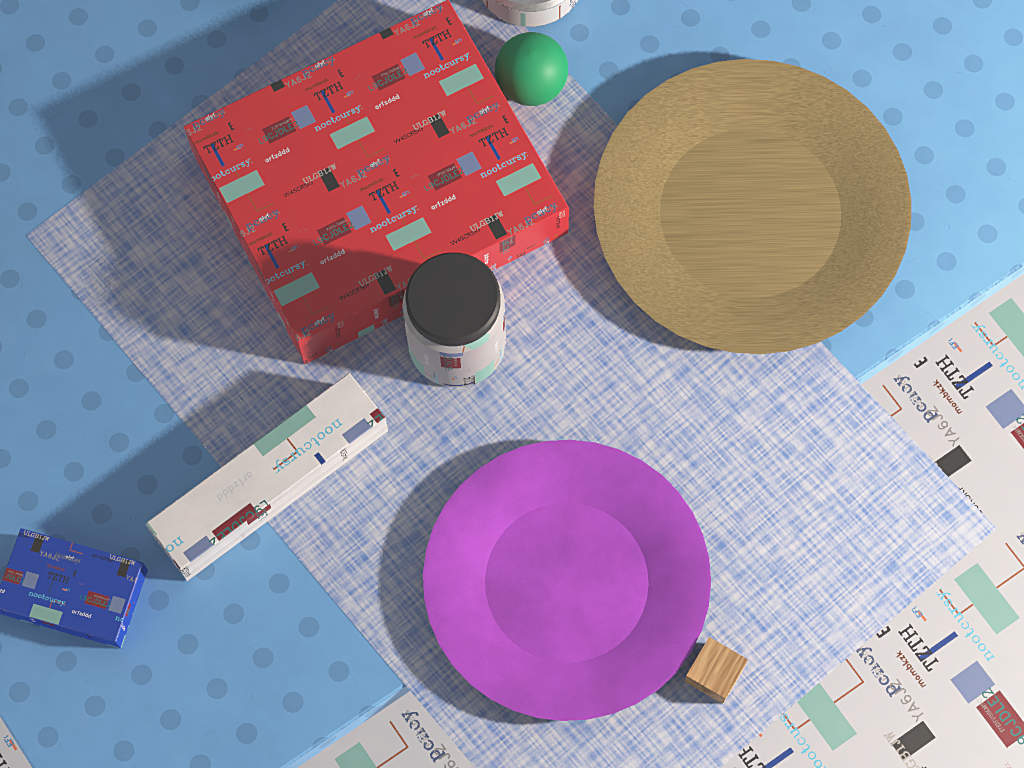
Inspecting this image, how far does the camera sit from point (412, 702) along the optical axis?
241.6cm

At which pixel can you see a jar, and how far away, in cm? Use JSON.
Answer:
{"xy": [455, 319], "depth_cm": 172.6}

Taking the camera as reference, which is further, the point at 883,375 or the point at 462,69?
the point at 883,375

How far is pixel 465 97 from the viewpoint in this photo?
72.31 inches

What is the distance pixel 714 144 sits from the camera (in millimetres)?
1876

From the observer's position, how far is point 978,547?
246.0cm

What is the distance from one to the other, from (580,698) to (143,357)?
1.375 feet

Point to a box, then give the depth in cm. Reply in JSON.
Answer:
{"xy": [375, 176], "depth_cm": 181.7}

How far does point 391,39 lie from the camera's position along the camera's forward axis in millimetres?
1852

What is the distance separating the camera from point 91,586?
175.2 centimetres

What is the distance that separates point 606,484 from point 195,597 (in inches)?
12.28

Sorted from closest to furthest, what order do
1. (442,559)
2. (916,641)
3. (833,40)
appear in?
(442,559) < (833,40) < (916,641)

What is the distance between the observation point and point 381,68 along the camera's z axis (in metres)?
1.845

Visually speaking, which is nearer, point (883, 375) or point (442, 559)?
point (442, 559)

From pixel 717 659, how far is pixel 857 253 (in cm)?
33.5

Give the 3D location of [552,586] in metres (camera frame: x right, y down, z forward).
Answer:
(0.030, 0.148, 1.770)

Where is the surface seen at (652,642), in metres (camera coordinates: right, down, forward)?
(0.101, 0.186, 1.750)

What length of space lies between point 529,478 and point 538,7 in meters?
0.373

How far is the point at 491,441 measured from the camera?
180.8 centimetres
